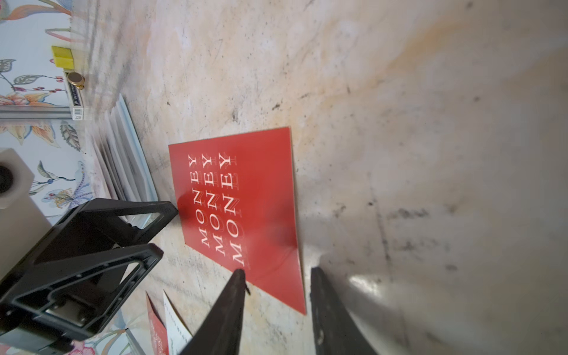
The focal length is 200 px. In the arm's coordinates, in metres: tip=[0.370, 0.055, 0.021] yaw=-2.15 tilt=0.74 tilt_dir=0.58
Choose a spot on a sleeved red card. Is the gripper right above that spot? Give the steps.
Sleeved red card: at (233, 176)
Going straight down, the gripper lands at: (294, 269)
Gap right in the picture ≈ -0.047 m
Gap up in the picture ≈ 0.040 m
Picture right, in the arm's axes = (cos(yaw), sin(yaw)) = (cos(-2.15), sin(-2.15)) = (-0.547, -0.837)
Picture up, in the arm's axes = (-sin(yaw), cos(yaw)) = (0.837, -0.547)
Move = gap right × picture right + gap up × picture up = -0.047 × (-0.547, -0.837) + 0.040 × (0.837, -0.547) = (0.059, 0.017) m
Target = tip + move = (0.370, 0.055) + (0.059, 0.017) = (0.429, 0.072) m
Distance to move = √(0.059² + 0.017²) = 0.061 m
Lined up (within 0.02 m)? 0.061 ≥ 0.02, so no
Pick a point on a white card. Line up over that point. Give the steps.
White card: at (180, 337)
Going straight down, the gripper lands at: (294, 269)
Gap right in the picture ≈ -0.176 m
Gap up in the picture ≈ -0.177 m
Picture right, in the arm's axes = (cos(yaw), sin(yaw)) = (cos(-2.15), sin(-2.15)) = (-0.547, -0.837)
Picture up, in the arm's axes = (-sin(yaw), cos(yaw)) = (0.837, -0.547)
Move = gap right × picture right + gap up × picture up = -0.176 × (-0.547, -0.837) + (-0.177) × (0.837, -0.547) = (-0.052, 0.244) m
Target = tip + move = (0.370, 0.055) + (-0.052, 0.244) = (0.318, 0.299) m
Distance to move = √((-0.052)² + 0.244²) = 0.249 m
Lined up to begin with (within 0.02 m)? 0.249 ≥ 0.02, so no
